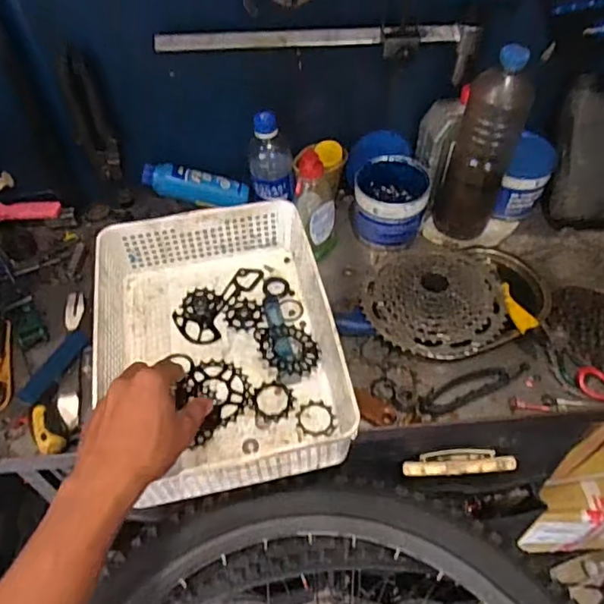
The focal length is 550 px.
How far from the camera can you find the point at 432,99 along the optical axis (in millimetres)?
756

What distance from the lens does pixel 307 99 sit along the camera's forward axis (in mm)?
744

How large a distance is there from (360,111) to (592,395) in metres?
0.477

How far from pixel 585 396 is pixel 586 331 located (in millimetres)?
95

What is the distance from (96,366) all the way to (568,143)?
670 mm

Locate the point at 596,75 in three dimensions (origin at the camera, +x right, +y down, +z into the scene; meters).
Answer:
(0.384, -0.296, 0.724)

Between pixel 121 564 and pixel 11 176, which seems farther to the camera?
pixel 11 176

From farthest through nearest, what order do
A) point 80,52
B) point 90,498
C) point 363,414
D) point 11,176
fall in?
point 11,176 → point 80,52 → point 363,414 → point 90,498

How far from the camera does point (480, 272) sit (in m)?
0.704

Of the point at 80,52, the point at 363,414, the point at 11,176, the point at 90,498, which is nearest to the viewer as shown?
the point at 90,498

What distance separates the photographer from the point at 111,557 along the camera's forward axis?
0.654 meters

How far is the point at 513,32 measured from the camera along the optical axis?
69.3cm

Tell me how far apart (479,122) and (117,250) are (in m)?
0.466

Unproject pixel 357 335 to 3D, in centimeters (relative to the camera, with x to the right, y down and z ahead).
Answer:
(6.8, 4.1, 68.0)

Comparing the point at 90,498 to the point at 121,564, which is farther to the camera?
the point at 121,564

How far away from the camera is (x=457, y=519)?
0.656 m

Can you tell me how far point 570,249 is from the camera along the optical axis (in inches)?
30.34

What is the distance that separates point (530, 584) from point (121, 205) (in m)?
0.731

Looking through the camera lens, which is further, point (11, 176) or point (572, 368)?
point (11, 176)

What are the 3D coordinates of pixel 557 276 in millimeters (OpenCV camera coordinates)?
(354, -35, 767)

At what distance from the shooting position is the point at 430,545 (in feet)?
2.134

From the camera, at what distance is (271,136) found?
0.722m

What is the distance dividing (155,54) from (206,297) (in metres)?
0.303
